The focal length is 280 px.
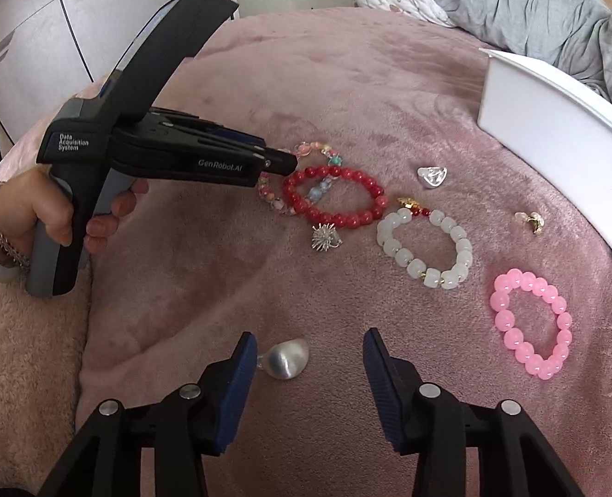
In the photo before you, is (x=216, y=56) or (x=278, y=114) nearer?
(x=278, y=114)

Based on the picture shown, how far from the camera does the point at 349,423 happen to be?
0.369 ft

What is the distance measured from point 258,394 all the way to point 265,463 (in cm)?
3.6

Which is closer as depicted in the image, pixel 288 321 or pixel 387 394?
pixel 387 394

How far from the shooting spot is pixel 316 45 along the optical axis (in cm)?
42.9

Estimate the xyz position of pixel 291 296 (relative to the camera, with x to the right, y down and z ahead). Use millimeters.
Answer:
(-8, 27, 159)

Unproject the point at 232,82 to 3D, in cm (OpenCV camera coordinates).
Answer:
(-10.3, -23.5, 34.2)

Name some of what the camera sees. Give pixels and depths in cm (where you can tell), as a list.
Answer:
- small gold earring [532, 219]: 16.6 cm
- red bracelet [335, 171]
- spiky silver brooch [324, 236]: 18.1 cm

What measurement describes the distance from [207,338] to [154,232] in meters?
0.105

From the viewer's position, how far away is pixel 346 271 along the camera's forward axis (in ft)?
0.539

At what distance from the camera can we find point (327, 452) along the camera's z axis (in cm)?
10.5

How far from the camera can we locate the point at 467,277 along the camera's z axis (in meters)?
0.148

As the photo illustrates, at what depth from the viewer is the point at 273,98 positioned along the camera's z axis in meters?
0.304

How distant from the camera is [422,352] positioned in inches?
5.05

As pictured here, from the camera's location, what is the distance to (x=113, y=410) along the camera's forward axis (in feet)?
0.193

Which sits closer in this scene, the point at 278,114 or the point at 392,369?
the point at 392,369

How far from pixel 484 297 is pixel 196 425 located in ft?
0.515

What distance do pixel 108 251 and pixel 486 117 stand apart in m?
0.405
